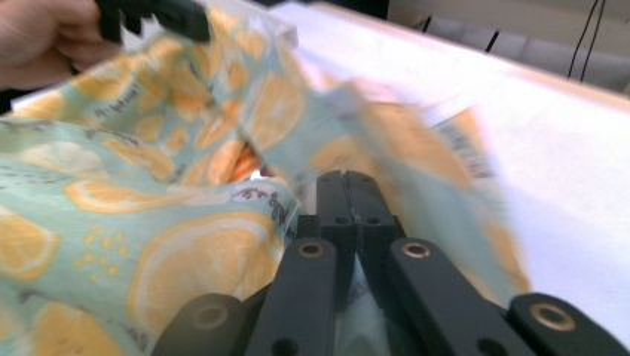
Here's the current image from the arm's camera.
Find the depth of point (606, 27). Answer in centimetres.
Maybe 107.5 centimeters.
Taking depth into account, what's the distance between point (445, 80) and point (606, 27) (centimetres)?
Just about 114.9 centimeters.
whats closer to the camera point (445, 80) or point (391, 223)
Point (391, 223), it seems.
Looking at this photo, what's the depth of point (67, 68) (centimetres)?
Point (67, 68) sits about 24.5 centimeters away.
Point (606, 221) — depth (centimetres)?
Its depth is about 22.7 centimeters.
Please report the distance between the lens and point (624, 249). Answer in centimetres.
It's roughly 21.2 centimeters from the lens.
